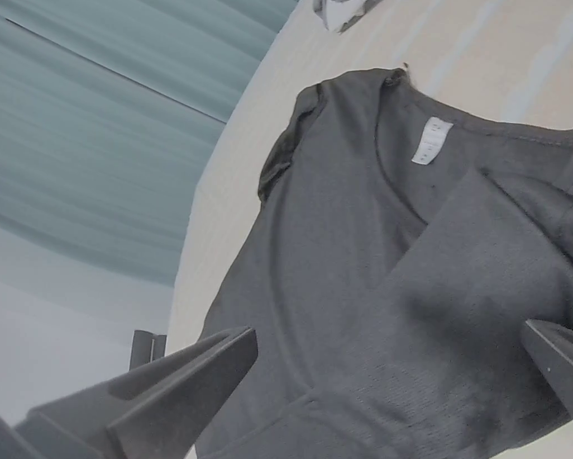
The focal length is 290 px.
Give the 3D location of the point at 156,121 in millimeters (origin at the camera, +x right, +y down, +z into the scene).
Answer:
(-802, -599, 1665)

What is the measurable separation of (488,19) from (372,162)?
0.453 ft

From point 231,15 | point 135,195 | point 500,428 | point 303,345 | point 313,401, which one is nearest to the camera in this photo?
point 500,428

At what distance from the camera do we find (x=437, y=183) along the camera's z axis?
149 mm

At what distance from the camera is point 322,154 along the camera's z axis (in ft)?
0.967

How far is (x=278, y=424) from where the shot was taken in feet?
0.755

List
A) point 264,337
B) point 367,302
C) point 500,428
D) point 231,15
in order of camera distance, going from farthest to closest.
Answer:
point 231,15
point 264,337
point 367,302
point 500,428

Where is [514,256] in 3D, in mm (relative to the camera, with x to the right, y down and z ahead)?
(87, 14, 90)

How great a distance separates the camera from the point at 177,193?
80.36 inches

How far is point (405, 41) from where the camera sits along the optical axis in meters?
0.221

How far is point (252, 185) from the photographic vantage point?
20.52 inches

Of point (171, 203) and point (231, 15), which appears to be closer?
point (231, 15)

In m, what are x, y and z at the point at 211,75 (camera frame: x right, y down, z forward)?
(-0.450, -0.812, 1.498)

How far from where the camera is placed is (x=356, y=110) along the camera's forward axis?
0.250m

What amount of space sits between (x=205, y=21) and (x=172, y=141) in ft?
2.390

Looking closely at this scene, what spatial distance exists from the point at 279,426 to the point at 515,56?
32.1 cm

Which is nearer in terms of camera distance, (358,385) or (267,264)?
(358,385)

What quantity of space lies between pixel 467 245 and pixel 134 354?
2643mm

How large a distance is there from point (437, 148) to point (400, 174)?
0.031m

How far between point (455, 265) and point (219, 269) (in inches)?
19.59

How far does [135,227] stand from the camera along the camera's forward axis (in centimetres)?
224.6

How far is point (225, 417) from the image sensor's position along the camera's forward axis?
352mm
